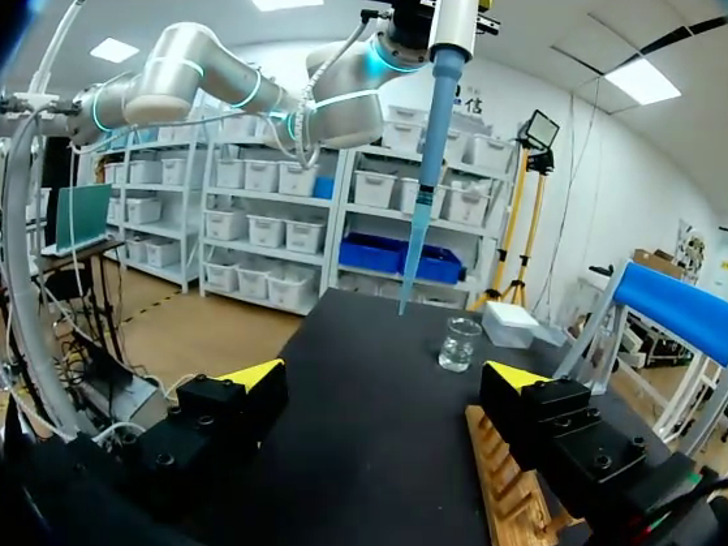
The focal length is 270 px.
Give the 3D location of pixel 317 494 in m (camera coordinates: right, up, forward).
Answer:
(-0.051, -0.218, 0.203)

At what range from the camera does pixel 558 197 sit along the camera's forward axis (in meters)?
2.06

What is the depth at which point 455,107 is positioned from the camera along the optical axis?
202.6 cm

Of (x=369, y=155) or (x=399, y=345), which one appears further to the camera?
(x=369, y=155)

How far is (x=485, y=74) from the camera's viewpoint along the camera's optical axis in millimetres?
1890

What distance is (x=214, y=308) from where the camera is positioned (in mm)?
2046

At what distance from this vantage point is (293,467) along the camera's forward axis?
233 mm

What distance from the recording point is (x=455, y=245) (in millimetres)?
2353

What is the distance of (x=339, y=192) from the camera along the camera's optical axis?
1.83m

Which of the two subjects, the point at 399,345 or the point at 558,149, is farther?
the point at 558,149

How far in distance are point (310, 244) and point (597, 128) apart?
123.81 inches

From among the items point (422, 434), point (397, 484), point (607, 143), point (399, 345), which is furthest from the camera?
point (607, 143)

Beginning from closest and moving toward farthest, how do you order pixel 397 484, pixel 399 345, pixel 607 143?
1. pixel 397 484
2. pixel 399 345
3. pixel 607 143

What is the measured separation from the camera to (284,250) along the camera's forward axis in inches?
79.73

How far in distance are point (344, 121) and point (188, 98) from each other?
281mm

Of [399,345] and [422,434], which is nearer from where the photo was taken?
[422,434]

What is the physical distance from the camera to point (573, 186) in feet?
6.64

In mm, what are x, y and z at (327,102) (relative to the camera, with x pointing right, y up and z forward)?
(-59, 255, 354)

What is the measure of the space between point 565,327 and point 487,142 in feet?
6.84

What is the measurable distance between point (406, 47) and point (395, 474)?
496mm

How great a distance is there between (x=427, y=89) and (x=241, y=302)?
2.50 meters

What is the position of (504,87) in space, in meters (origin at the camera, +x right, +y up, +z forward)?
(1.282, 1.743, 1.895)

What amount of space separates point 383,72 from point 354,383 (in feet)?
1.58
